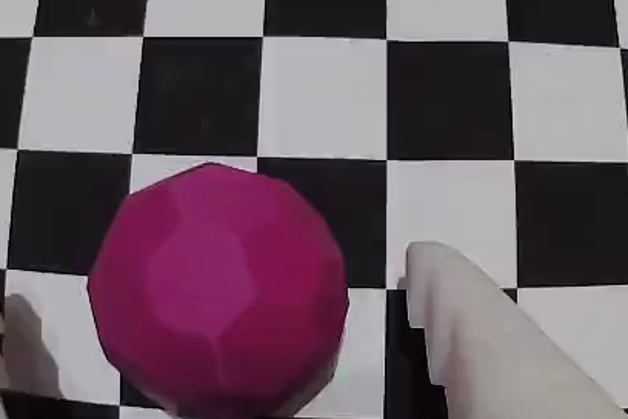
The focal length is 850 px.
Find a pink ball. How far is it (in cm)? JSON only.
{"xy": [219, 287], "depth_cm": 9.7}
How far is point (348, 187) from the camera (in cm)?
13.1
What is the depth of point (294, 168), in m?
0.131
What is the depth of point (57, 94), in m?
0.134
